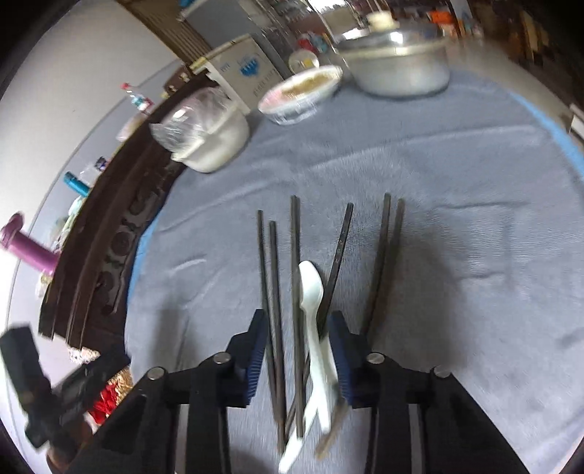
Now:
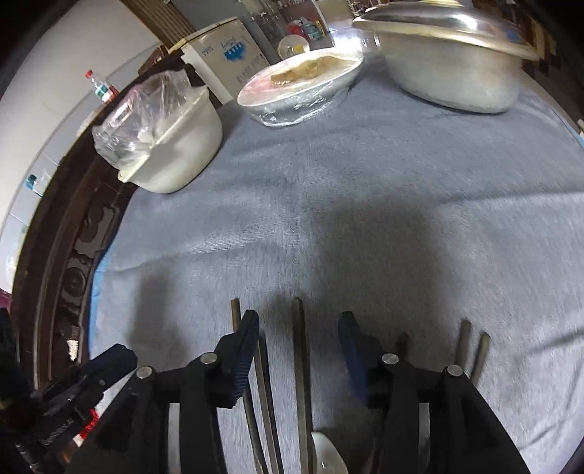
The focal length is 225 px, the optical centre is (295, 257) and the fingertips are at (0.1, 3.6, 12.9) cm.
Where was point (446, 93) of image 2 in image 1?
[392, 89]
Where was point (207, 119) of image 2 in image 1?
[239, 121]
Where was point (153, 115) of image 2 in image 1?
[204, 115]
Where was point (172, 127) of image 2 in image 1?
[216, 124]
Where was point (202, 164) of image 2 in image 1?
[236, 150]
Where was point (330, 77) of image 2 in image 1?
[320, 90]
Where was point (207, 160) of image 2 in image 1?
[240, 147]
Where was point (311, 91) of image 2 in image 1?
[308, 101]
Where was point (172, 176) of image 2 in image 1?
[216, 157]
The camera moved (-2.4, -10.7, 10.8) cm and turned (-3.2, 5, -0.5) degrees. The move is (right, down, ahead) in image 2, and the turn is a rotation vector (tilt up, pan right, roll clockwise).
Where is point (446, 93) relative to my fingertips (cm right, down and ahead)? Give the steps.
Match in image 1: (392, 89)
Lens distortion: too large to triangulate
Depth ≈ 13.5 cm
Right of the camera ≈ 14.6 cm
Down from the camera ≈ -15.9 cm
From the fingertips = (right, down, depth) - fingertips = (14.6, -15.9, 13.5) - (0.1, 3.6, 12.9) = (14.5, -19.5, 0.6) cm
Between the fingers? no
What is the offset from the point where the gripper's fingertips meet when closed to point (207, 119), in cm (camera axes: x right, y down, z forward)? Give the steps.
Match in image 1: (239, 121)
Lens distortion: too large to triangulate
Depth ≈ 23.1 cm
Right of the camera ≈ -11.3 cm
Down from the camera ≈ -17.7 cm
From the fingertips = (right, down, depth) - fingertips = (-11.3, -17.7, 23.1) - (0.1, 3.6, 12.9) = (-11.4, -21.3, 10.2) cm
Between the fingers? no
